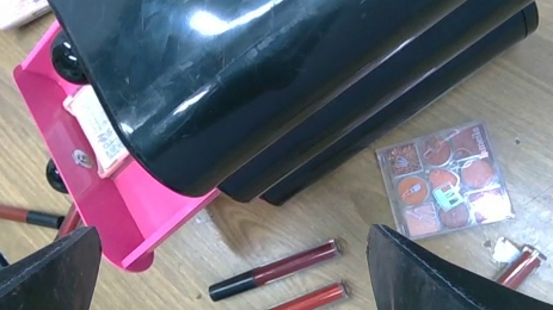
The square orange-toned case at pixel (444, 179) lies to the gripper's right.
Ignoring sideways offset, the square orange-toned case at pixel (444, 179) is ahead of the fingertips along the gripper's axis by 11cm.
